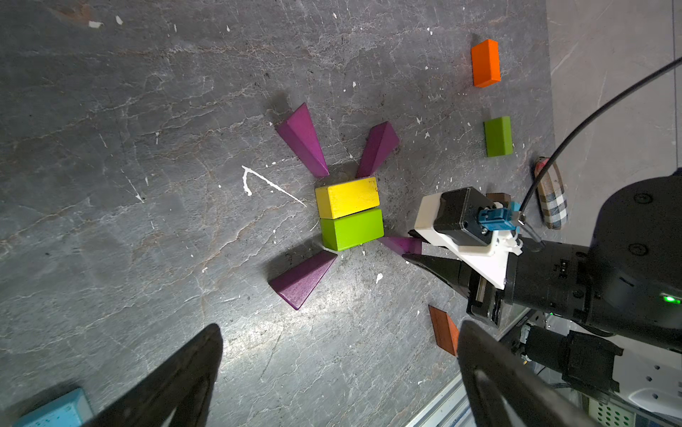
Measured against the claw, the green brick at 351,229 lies right.
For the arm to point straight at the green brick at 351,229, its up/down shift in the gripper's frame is 3.7 centimetres down.
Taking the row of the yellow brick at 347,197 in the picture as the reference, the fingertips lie below it.
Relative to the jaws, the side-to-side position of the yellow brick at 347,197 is 0.8 centimetres right.
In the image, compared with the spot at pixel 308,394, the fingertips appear higher.
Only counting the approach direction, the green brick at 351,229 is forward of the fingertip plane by 13.6 centimetres.
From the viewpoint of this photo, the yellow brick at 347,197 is 23.1 centimetres away.
